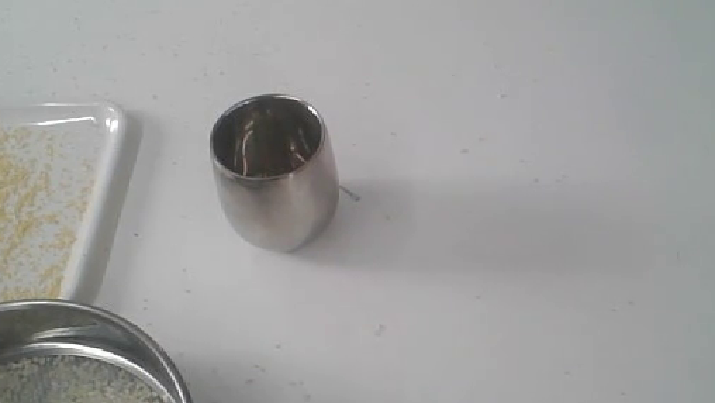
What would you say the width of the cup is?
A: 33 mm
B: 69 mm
B
